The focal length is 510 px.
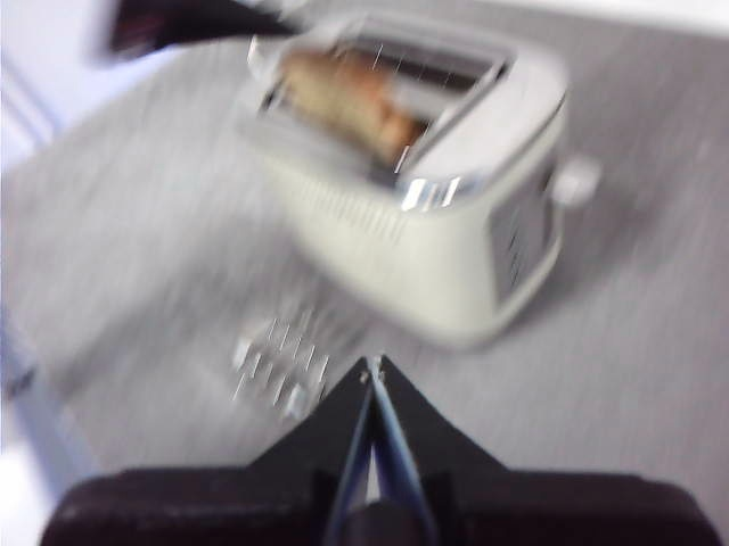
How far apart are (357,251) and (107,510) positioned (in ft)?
1.182

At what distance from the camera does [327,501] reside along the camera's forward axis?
69 mm

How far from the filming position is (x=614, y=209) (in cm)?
48.3

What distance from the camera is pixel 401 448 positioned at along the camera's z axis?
3.44 inches

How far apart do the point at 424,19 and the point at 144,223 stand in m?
0.509

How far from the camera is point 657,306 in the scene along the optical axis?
16.28 inches

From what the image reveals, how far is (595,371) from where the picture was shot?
1.294 feet

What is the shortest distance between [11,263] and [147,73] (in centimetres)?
42.6

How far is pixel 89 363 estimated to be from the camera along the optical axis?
53.0 centimetres

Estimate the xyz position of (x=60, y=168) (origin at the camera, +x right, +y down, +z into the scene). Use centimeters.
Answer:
(-47.8, -15.7, 78.9)

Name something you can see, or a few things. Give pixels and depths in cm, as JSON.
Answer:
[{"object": "toaster", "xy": [456, 228], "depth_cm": 31.4}, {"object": "rack", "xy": [279, 364], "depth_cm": 47.0}]

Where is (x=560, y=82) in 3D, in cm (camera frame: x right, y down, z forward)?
(12.2, -12.3, 33.5)

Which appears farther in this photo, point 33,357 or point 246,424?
point 33,357

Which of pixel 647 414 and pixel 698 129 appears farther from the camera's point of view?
pixel 698 129

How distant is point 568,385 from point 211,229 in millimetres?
431

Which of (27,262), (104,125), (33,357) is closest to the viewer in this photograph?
(33,357)

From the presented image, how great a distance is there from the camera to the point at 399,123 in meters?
0.330

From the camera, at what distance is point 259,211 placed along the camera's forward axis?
61.4cm
